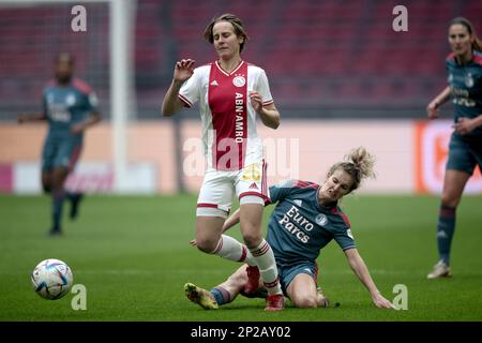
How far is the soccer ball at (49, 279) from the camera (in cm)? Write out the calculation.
Edge pixels: (30, 279), (73, 279)
Physical span: about 28.4 cm
Span in pixels = 73 - 30 = 43 px
Focal length: about 2070 px
Depth = focal length * physical span / span in pixels = 2070 * 28.4 / 43 = 1367.2 cm
